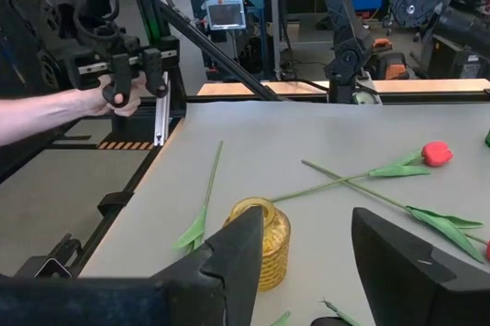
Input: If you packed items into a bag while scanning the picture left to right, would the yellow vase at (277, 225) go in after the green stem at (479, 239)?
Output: no
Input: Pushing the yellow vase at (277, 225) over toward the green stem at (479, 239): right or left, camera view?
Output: right
